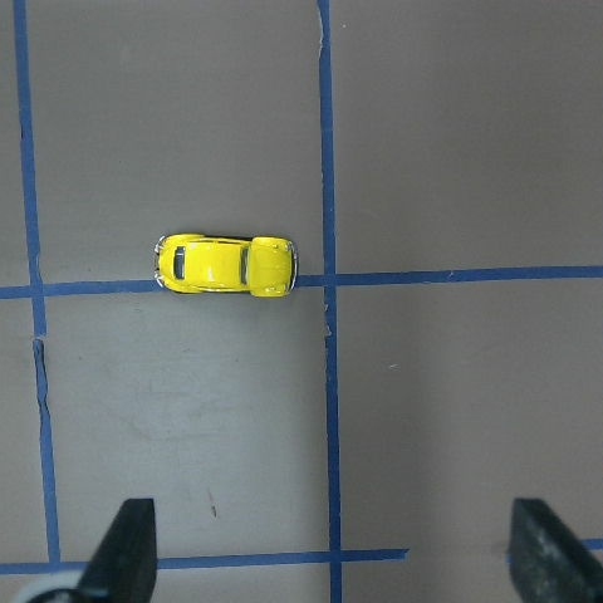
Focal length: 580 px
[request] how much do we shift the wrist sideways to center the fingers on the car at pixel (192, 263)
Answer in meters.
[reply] Left 0.084m.
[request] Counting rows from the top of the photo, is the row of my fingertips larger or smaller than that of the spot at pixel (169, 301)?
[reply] Larger.
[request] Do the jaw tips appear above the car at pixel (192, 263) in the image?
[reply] No.
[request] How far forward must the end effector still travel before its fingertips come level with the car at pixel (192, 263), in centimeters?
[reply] 29.2cm.
